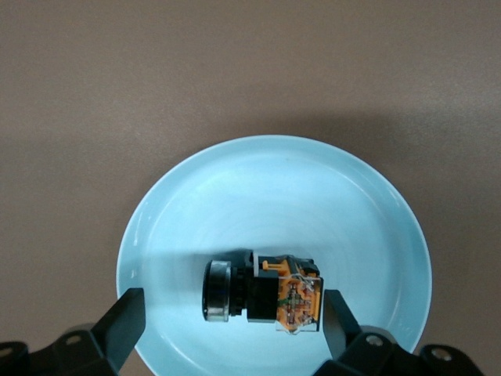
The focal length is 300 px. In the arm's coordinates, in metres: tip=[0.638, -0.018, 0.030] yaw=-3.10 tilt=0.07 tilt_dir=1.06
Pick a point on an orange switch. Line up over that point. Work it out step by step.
Orange switch: at (266, 298)
Where the gripper would land: (234, 301)
Offset right in the picture ~ 0.017 m
Offset up in the picture ~ 0.002 m
Picture right, in the arm's axes = (cos(yaw), sin(yaw)) = (cos(-3.10), sin(-3.10)) = (-0.999, -0.042)
Picture up, in the arm's axes = (-sin(yaw), cos(yaw)) = (0.042, -0.999)
Move = offset right * picture right + offset up * picture up = 0.017 * (-0.999, -0.042) + 0.002 * (0.042, -0.999) = (-0.017, -0.003) m
Target = tip + move = (0.638, -0.018) + (-0.017, -0.003) = (0.621, -0.021) m
Distance to move = sqrt((-0.017)**2 + (-0.003)**2) = 0.017 m
Lined up already (within 0.02 m)? 0.017 < 0.02, so yes
